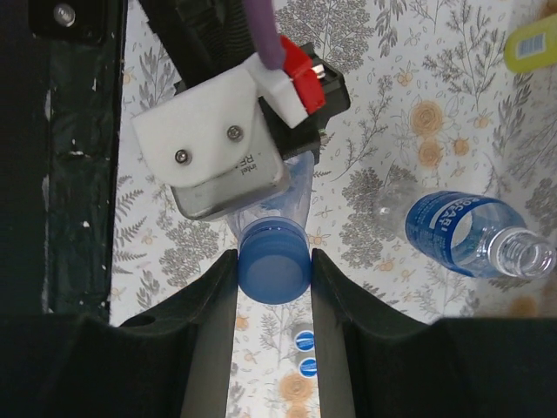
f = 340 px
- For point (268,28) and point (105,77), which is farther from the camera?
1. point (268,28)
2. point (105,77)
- 2
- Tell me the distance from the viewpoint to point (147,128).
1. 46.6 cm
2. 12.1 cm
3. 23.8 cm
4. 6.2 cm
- 2
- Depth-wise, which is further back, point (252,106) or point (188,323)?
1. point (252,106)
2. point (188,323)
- 1
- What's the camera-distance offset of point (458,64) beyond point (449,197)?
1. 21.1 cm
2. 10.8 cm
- 2
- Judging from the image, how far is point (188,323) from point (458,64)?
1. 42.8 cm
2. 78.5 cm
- 1
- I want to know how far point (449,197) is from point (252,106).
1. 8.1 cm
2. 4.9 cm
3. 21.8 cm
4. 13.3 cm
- 3
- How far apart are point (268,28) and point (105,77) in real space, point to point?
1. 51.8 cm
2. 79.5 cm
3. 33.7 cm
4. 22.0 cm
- 3
